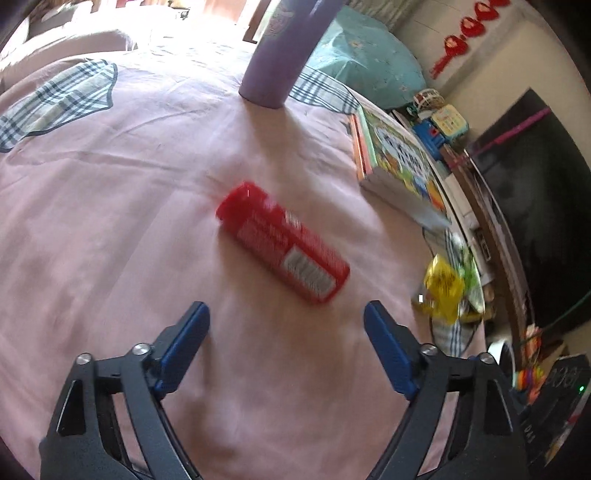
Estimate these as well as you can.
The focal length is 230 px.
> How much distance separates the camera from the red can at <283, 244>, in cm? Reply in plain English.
13.2 cm or so.
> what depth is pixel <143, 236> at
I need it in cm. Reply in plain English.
Roughly 11.8 cm.
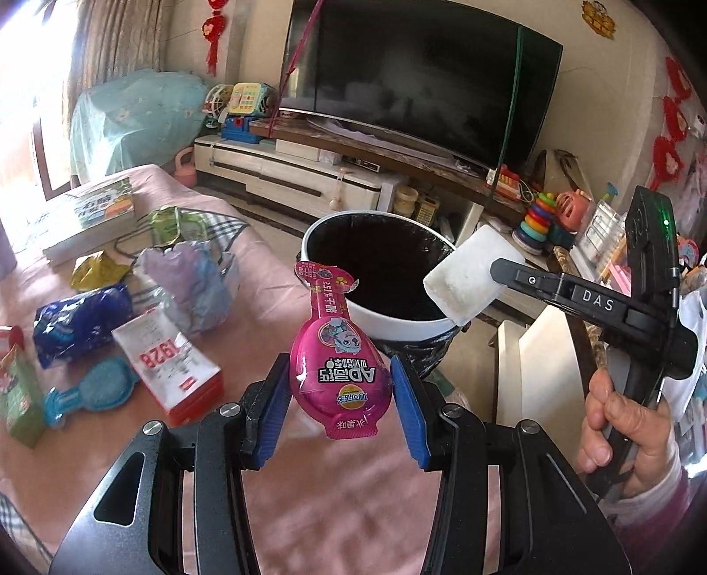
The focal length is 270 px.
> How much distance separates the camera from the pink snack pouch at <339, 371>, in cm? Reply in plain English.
10.5 cm or so.
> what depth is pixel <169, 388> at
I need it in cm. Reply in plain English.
Roughly 13.7 cm.
